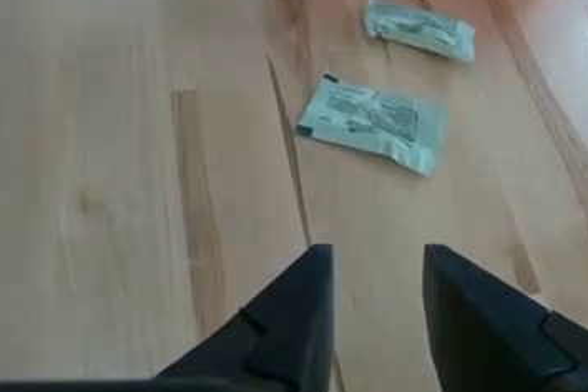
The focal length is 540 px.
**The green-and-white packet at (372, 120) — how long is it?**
The longest side of the green-and-white packet at (372, 120) is approximately 5.9 centimeters.

